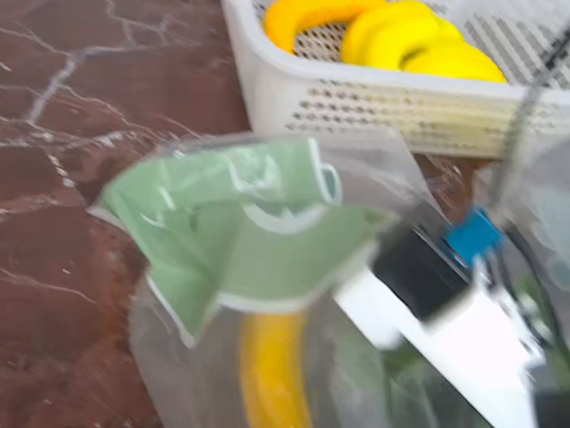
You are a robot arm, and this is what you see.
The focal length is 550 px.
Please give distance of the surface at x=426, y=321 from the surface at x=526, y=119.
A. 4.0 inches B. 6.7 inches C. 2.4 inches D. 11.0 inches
D. 11.0 inches
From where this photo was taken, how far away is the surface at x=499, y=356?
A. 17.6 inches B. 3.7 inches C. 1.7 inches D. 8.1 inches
D. 8.1 inches
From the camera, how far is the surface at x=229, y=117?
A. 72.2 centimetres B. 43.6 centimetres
B. 43.6 centimetres
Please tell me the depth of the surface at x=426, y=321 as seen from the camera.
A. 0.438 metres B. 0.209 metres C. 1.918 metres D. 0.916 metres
B. 0.209 metres
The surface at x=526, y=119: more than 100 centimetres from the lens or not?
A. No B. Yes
A. No
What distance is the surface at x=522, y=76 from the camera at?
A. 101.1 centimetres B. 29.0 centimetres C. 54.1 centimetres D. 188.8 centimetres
C. 54.1 centimetres
